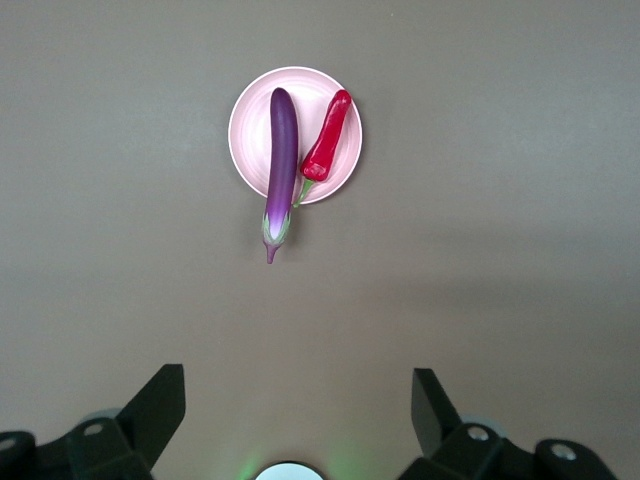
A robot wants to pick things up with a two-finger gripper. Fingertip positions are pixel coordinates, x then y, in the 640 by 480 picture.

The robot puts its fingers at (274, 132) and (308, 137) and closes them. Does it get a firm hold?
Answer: No

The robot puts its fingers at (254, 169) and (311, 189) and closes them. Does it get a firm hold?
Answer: Yes

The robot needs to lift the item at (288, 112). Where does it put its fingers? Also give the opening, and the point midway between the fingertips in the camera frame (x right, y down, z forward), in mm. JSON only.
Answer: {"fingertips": [[264, 176], [303, 178]], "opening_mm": 57, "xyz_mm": [-58, -98, 572]}

